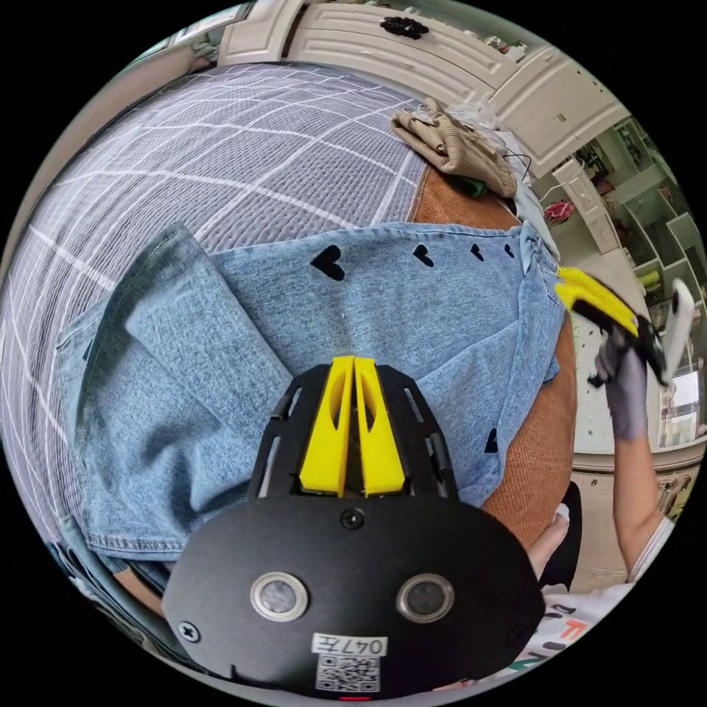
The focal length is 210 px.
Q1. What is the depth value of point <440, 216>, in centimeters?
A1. It's about 61.0cm away.

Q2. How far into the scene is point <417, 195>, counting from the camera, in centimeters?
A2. Close to 59.6cm.

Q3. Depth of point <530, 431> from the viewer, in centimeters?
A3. Point <530, 431> sits about 51.9cm away.

